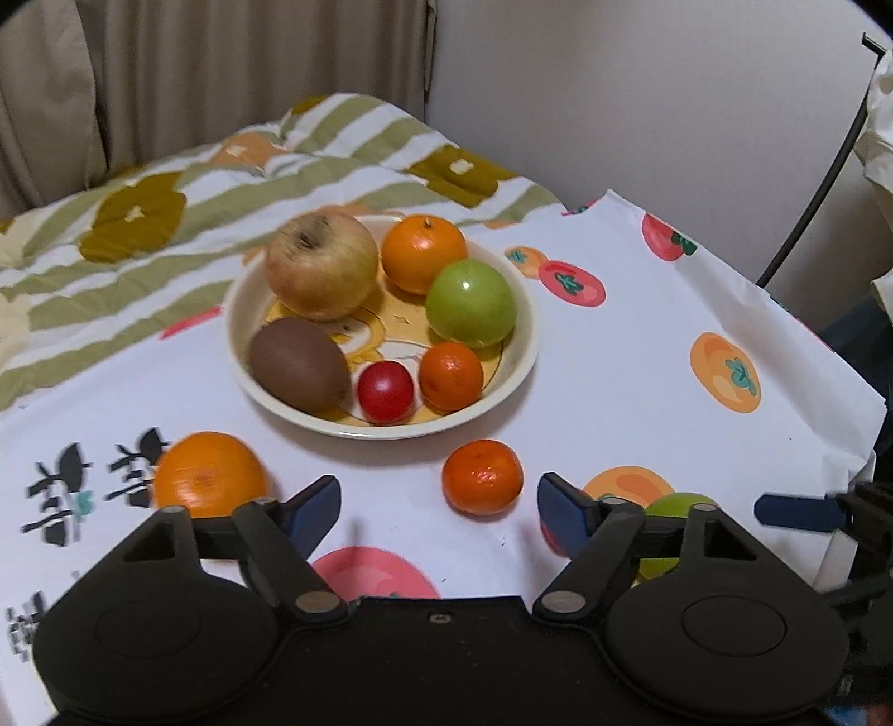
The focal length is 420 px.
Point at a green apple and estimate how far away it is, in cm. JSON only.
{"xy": [470, 304], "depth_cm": 23.5}
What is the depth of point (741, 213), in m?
0.611
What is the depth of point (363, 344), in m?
0.263
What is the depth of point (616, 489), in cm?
22.5
